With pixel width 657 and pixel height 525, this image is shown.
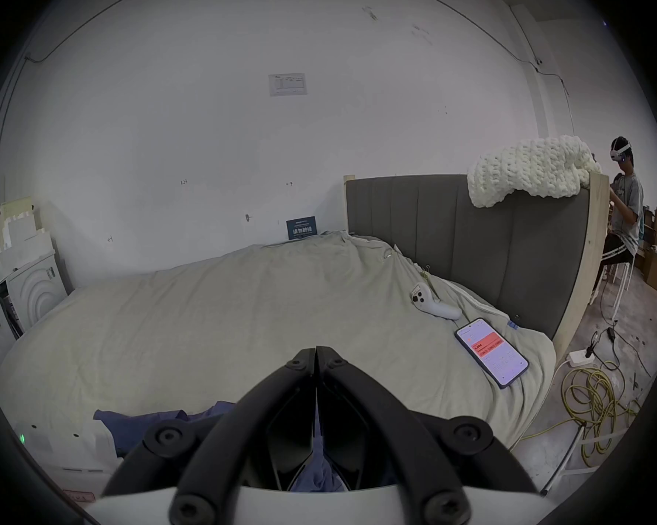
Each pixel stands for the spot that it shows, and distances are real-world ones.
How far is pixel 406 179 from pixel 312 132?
753 millimetres

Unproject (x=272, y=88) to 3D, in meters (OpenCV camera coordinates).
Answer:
(-0.318, -1.016, 0.917)

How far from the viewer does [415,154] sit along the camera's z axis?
1331 millimetres

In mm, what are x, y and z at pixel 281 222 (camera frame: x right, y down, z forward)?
(-277, -236, 1202)

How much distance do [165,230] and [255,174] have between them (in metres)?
0.632

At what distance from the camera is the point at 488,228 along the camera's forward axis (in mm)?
371

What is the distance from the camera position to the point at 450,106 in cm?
128.3

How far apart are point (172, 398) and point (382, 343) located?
423mm

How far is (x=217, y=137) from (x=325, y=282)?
101.0 centimetres

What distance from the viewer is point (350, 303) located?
0.515 m

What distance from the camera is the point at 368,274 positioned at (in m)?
0.638

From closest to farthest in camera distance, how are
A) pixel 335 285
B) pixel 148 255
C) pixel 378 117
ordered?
pixel 335 285
pixel 148 255
pixel 378 117

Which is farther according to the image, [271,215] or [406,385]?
[271,215]

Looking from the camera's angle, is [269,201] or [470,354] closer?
[470,354]

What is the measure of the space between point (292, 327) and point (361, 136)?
123.0 centimetres

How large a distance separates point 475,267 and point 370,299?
275mm

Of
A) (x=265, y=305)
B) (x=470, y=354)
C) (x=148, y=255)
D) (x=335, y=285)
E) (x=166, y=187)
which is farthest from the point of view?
(x=148, y=255)

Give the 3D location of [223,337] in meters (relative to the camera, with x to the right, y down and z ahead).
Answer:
(-0.244, 0.177, 0.431)

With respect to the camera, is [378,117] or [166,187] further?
[378,117]

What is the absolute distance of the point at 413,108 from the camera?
1207 mm

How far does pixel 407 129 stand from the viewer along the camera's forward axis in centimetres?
125.1

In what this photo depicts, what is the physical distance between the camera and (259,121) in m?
0.973

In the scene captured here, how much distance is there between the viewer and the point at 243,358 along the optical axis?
0.373m
